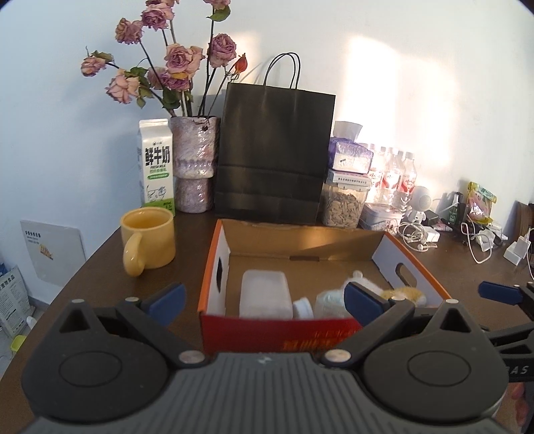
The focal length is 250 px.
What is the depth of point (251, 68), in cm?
57.1
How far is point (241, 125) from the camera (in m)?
0.542
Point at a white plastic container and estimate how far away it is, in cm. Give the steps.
Position in the image: (264, 294)
Endpoints: (240, 293), (290, 295)
Apparent size = √((290 − 240)² + (295 − 293)²) = 50 px
True size ≈ 6.4 cm
Distance from the camera = focal length × true size ÷ apparent size = 250 × 6.4 ÷ 50 = 32.0 cm
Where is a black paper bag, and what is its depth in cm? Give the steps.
Position in the image: (274, 154)
Endpoints: (220, 130), (328, 143)
Apparent size = √((328 − 220)² + (143 − 130)²) = 109 px
True size ≈ 25.0 cm
Distance from the camera = focal length × true size ÷ apparent size = 250 × 25.0 ÷ 109 = 57.3 cm
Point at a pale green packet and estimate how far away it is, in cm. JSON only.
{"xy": [329, 302], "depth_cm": 28.1}
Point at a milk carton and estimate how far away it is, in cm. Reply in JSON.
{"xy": [156, 167], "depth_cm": 50.7}
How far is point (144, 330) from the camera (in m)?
0.068
